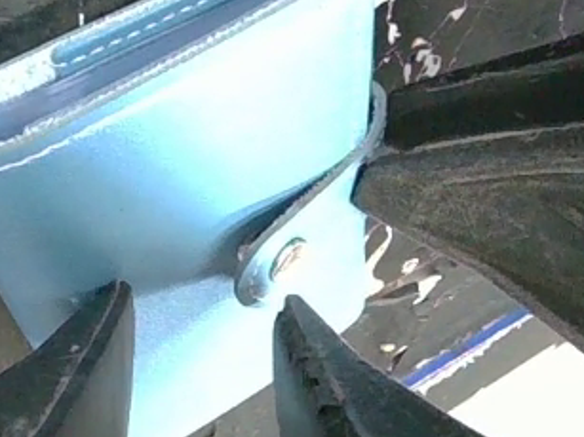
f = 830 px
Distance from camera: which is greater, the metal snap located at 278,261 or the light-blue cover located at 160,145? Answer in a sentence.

That's the metal snap.

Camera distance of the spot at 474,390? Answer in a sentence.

It's roughly 15.0 inches from the lens.

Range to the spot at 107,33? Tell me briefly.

4.7 inches.

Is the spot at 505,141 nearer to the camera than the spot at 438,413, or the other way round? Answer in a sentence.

The spot at 438,413 is closer to the camera.

